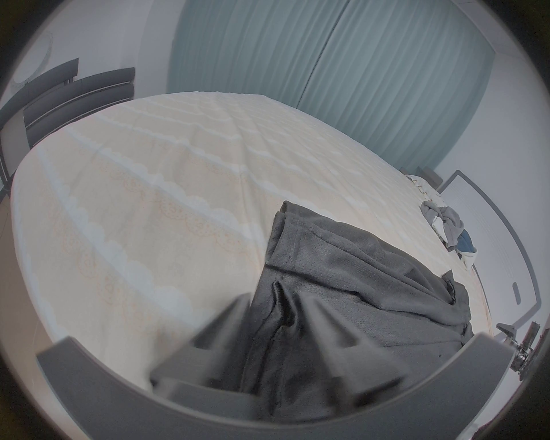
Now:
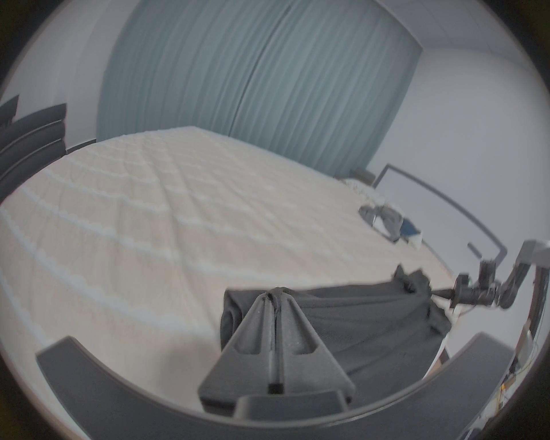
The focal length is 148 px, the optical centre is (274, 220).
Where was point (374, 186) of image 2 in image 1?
[439, 191]
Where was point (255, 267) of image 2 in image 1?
[316, 203]
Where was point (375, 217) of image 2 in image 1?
[435, 217]
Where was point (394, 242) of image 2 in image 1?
[449, 250]
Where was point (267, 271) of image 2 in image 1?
[327, 211]
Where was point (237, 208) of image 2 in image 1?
[304, 157]
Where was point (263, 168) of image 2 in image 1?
[330, 138]
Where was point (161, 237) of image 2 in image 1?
[231, 155]
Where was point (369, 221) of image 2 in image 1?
[430, 219]
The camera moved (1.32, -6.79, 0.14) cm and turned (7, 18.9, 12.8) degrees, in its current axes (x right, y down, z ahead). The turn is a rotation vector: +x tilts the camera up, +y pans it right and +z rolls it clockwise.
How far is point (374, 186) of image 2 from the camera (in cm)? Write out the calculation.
Match in image 1: (439, 191)
Lens distortion: too large to triangulate
Depth by eye ≈ 154.5 cm
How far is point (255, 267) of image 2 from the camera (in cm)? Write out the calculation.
Match in image 1: (316, 203)
Lens distortion: small
With the camera's turn undone = (316, 203) rotated by (-7, -18.9, -12.8) degrees = (264, 218)
Disparity in y = 218 − 267 = -49 px
Pixels from centre = 218 − 220 = -2 px
Depth = (focal length × move down − pixels from centre × move ahead) / disparity = (148 × (-6.79) − (-2) × 0.14) / (-49) = (-1004.92 − (-0.28)) / (-49) = -1004.64 / (-49) = 20.5 cm
